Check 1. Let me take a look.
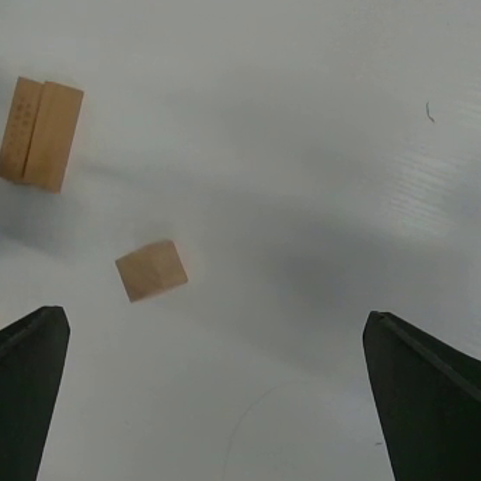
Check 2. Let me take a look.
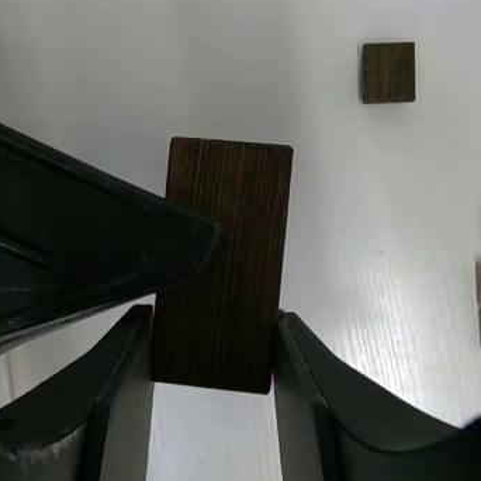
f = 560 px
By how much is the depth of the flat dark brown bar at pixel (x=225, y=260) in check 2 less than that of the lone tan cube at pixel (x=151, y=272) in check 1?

211 millimeters

